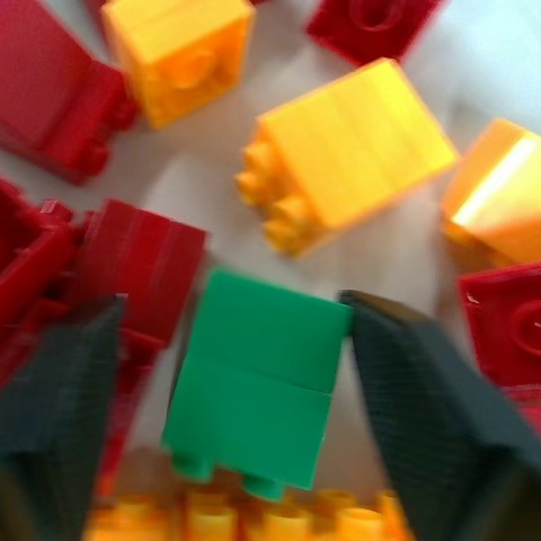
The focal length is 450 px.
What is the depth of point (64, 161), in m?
0.11
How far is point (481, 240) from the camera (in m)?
0.12
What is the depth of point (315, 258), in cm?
12.4
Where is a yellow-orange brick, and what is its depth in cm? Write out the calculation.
Location: (329, 157)
Opposite edges: (247, 203), (424, 105)
Size in the image = sqrt((424 - 247)^2 + (203 - 105)^2) = 202 px
True size: about 4.8 cm
Depth = focal length * true size / size in the image = 450 * 4.8 / 202 = 10.7 cm
